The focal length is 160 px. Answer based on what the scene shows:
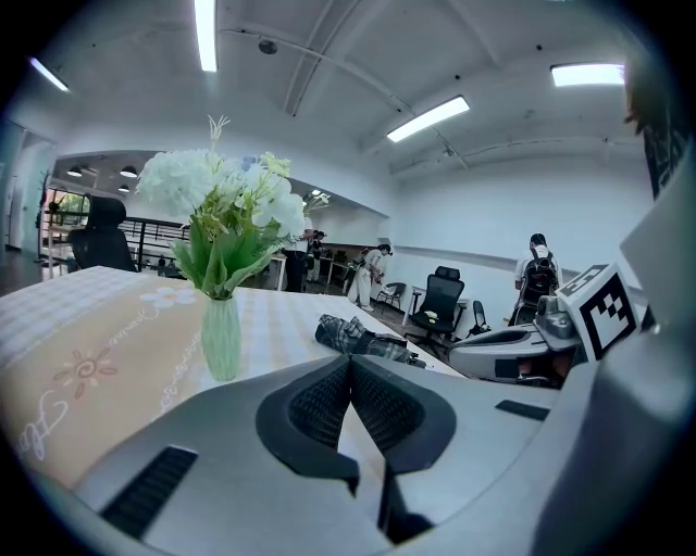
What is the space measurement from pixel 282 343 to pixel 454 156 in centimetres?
384.0

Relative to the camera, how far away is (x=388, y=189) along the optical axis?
383.3cm

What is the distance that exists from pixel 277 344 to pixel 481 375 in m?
0.361

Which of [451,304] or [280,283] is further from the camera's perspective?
[280,283]

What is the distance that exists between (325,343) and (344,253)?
195.14 inches

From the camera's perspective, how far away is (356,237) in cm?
491.1

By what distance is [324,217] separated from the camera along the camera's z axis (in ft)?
18.538

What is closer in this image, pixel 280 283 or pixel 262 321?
pixel 262 321

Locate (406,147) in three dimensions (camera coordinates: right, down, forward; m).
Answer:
(1.198, -2.735, 2.802)

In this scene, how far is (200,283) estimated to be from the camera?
0.463 ft

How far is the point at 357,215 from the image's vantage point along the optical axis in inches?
191.99

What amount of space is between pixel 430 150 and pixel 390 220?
74.85 inches

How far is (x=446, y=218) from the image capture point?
2926mm

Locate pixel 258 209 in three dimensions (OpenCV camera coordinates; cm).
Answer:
(-7.6, -5.8, 12.3)

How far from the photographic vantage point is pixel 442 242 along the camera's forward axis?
2990mm

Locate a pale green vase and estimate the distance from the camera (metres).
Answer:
(221, 338), 0.179 metres

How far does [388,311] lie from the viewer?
3.676 metres

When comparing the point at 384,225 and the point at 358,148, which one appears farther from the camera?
the point at 384,225
